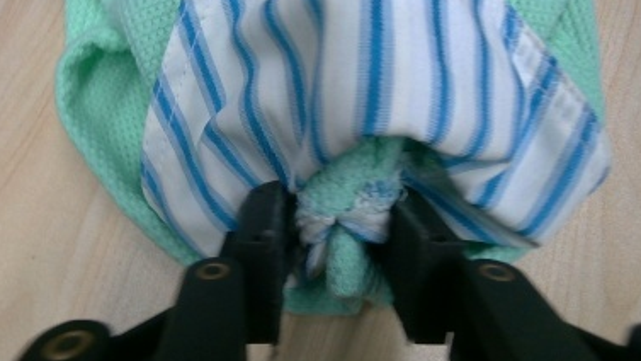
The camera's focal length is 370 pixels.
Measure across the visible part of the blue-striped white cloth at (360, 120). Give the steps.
Real span ≈ 10.3 cm
Endpoints: (147, 120), (597, 120)
Span in pixels = 597 − 147 = 450 px
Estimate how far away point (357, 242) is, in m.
0.087
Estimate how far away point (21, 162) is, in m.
0.120
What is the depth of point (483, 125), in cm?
7.1
